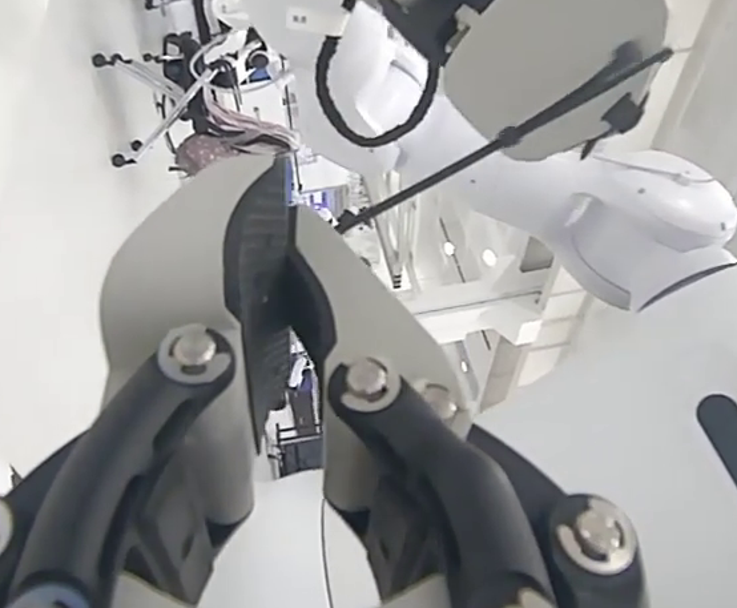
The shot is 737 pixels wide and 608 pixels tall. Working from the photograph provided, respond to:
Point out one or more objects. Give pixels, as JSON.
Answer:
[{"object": "black zip tie", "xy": [508, 136]}]

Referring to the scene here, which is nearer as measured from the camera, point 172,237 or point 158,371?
point 158,371

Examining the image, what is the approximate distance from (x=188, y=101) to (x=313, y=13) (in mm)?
3114

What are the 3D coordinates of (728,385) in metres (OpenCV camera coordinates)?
(0.214, 0.047, 0.415)

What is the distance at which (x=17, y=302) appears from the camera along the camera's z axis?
1746mm

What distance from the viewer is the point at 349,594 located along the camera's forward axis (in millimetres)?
433

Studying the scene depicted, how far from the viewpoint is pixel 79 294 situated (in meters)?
2.25

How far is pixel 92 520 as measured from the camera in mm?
68

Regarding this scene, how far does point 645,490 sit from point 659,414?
0.05 m

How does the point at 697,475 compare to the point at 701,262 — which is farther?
the point at 701,262

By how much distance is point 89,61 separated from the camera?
2.61m

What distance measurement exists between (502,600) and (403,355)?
4.0cm

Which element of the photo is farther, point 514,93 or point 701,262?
point 701,262

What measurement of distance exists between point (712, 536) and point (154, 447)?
1.271 feet

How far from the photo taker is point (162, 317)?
100 mm

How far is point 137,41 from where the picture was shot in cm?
349.1

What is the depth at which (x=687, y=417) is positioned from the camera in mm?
419

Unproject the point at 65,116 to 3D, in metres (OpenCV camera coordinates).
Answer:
(-1.167, -0.719, 2.269)
